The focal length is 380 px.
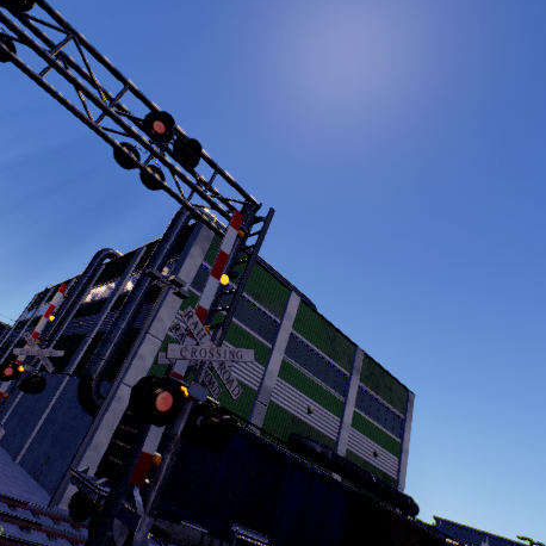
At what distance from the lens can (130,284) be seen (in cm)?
2563

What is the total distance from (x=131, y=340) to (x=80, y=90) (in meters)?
14.9

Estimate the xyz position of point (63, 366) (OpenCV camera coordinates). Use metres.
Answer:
(-13.94, 6.23, 24.68)

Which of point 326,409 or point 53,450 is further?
point 326,409

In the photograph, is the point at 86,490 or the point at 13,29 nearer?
the point at 13,29

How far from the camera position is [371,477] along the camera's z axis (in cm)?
2685

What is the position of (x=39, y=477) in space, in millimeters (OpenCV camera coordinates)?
(-10934, 9546, 17667)

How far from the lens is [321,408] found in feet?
87.9

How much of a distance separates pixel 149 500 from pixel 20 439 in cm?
2190

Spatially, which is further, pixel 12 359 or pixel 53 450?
pixel 12 359

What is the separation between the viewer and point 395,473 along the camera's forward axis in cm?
3162

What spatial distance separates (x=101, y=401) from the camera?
56.9ft

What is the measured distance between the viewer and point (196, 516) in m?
13.6

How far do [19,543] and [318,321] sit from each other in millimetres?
21538

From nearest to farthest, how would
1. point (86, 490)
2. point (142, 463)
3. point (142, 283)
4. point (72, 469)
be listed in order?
point (142, 463) < point (86, 490) < point (72, 469) < point (142, 283)

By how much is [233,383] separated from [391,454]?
2882 cm

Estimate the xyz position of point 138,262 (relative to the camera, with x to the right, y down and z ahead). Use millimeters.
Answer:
(-9734, -711, 26764)

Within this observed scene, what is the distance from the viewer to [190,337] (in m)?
6.94

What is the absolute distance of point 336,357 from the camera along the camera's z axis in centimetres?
2889

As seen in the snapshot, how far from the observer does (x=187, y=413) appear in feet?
21.8

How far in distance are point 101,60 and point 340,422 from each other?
87.0 feet

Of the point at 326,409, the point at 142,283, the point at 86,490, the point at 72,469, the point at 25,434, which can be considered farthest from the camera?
the point at 326,409

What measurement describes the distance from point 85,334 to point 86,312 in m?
3.42
